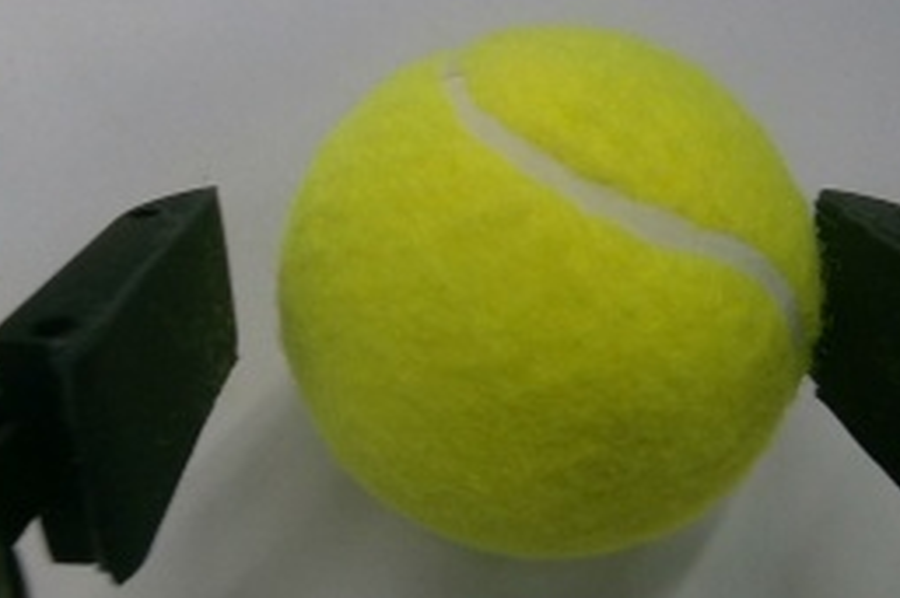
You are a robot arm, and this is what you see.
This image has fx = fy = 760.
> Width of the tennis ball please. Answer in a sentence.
I'd say 5.2 cm.
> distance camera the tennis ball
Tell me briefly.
Somewhere near 6.7 cm.
